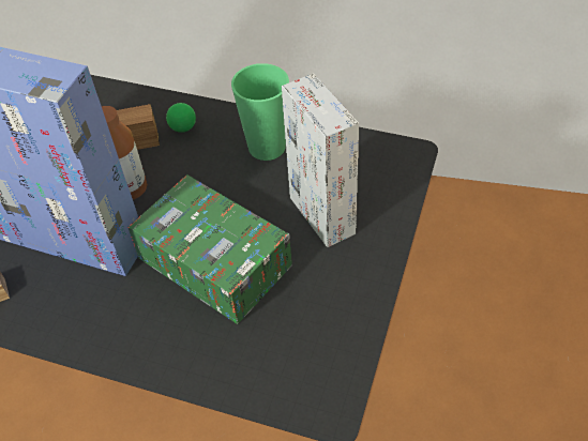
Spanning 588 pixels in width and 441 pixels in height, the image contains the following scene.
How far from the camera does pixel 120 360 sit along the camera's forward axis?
0.792 meters

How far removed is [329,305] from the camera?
2.700 feet

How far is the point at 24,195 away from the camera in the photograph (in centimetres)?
79.9

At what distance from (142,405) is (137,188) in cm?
29.0

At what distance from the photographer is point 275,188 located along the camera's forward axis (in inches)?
36.89

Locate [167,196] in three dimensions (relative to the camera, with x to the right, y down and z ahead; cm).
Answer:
(-14.7, -2.8, 85.5)

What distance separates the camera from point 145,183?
94.2 cm

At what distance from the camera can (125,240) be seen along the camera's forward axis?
839mm

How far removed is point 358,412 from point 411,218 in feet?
0.863

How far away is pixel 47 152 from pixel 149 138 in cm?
27.3

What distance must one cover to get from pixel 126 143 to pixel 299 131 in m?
0.221

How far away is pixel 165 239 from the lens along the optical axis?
815 millimetres

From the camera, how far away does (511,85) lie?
6.833 ft

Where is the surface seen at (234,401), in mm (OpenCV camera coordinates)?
(-62, 187, 755)

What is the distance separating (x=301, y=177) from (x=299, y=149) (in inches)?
1.77

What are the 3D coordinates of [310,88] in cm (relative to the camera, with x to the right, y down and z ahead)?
(1.7, -14.1, 77.6)

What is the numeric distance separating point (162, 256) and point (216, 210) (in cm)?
8.1

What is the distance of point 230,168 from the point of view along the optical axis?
963 mm
